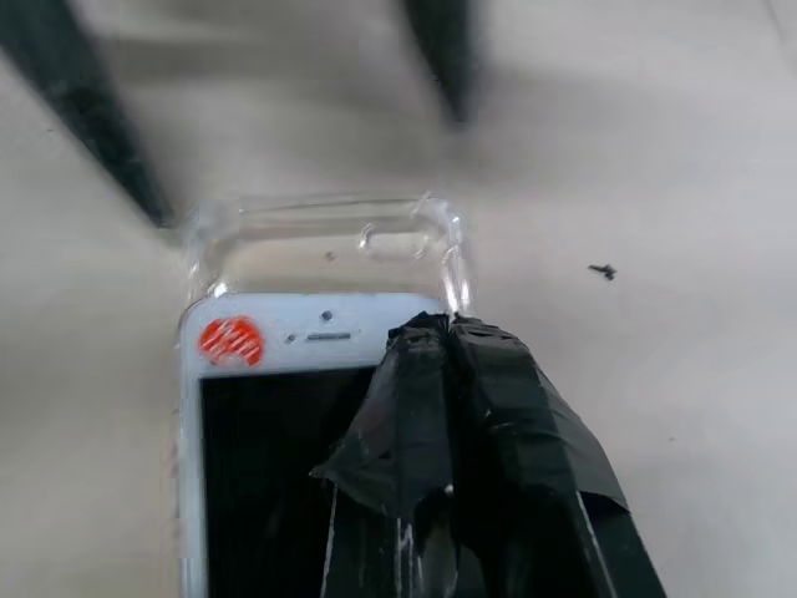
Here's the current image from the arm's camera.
Would shoving the white smartphone rightward bring it closer to the middle of the picture? yes
Would rotating the camera to the left push the white smartphone further from the centre of view? no
